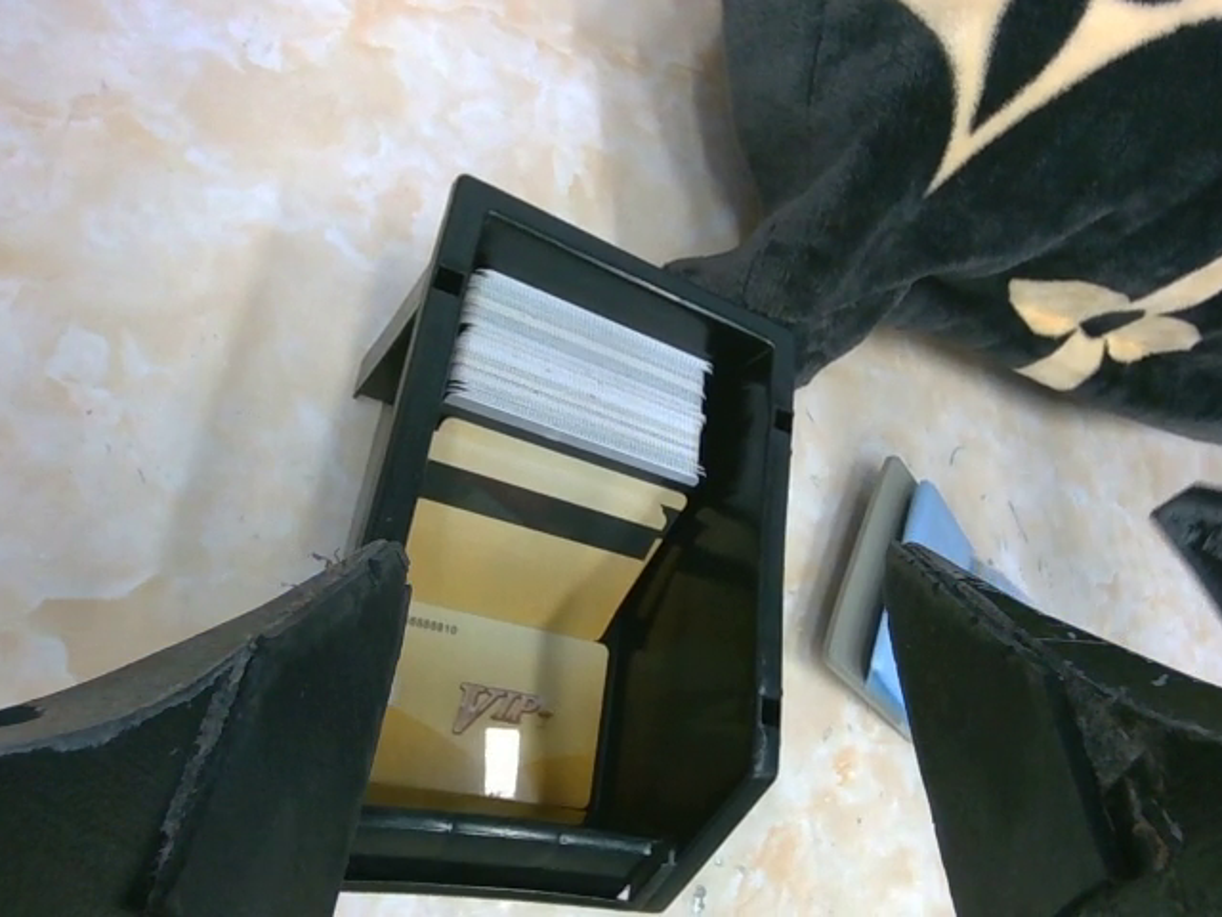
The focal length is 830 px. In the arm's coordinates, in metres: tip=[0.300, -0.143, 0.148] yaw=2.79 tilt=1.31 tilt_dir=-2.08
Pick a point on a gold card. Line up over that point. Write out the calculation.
Gold card: pixel (491, 717)
Spot straight below the gripper: (421, 664)
Offset right in the picture ≈ 0.024 m
Offset up in the picture ≈ -0.014 m
Picture right, in the arm's axes = (cos(yaw), sin(yaw)) = (cos(2.79), sin(2.79)) = (-0.939, 0.344)
Picture up, in the arm's axes = (-sin(yaw), cos(yaw)) = (-0.344, -0.939)
Move = offset right × picture right + offset up × picture up = 0.024 × (-0.939, 0.344) + (-0.014) × (-0.344, -0.939) = (-0.018, 0.021) m
New position = tip + move = (0.300, -0.143) + (-0.018, 0.021) = (0.282, -0.122) m
Length of the move = √((-0.018)² + 0.021²) = 0.028 m
Lined up to begin with (within 0.02 m)? 0.028 ≥ 0.02, so no
